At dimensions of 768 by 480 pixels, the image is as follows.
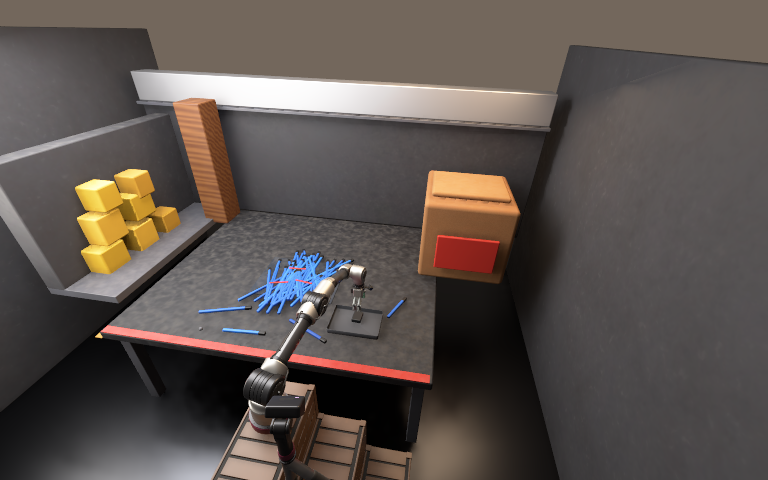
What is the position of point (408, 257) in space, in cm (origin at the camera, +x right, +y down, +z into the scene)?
(20.3, 14.5, 275.2)

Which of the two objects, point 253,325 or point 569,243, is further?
point 569,243

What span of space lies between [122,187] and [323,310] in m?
2.076

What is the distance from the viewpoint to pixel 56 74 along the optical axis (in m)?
2.395

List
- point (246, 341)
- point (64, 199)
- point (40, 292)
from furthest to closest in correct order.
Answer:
1. point (40, 292)
2. point (64, 199)
3. point (246, 341)

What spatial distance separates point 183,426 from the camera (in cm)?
224.6

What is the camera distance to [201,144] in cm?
273.4

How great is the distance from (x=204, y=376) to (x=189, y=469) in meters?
0.671

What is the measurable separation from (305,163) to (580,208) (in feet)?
7.251

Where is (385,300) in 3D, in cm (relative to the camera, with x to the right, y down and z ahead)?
(1.0, 41.9, 230.6)

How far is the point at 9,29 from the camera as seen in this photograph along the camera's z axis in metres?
2.110

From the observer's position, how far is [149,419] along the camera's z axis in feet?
7.476

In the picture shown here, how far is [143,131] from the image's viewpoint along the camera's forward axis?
271.1 centimetres

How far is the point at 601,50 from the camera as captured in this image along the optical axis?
2107mm

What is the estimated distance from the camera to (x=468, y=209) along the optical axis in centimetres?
220.0

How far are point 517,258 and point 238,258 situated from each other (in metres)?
2.661

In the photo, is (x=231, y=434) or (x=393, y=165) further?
(x=393, y=165)

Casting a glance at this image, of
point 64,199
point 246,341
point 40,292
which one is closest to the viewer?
point 246,341

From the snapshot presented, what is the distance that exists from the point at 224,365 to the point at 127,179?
63.07 inches

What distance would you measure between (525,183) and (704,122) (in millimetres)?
1552

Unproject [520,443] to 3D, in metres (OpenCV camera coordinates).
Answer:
(0.910, 1.357, 2.219)

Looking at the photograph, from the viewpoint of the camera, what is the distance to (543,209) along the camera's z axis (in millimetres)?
2835

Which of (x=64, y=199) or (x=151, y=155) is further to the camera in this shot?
(x=151, y=155)
